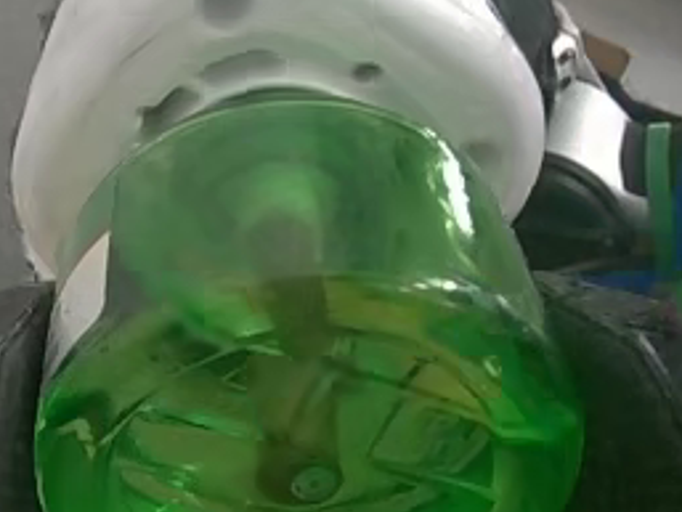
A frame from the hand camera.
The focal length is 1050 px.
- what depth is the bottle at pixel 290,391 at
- 0.080 m
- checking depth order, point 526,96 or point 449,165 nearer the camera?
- Point 449,165
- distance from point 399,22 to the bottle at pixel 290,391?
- 0.043 m
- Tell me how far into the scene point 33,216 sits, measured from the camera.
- 0.114 m
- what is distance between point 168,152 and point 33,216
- 0.030 m
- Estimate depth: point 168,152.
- 0.092 m
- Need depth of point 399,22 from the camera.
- 0.105 m
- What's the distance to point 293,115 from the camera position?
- 0.093 m
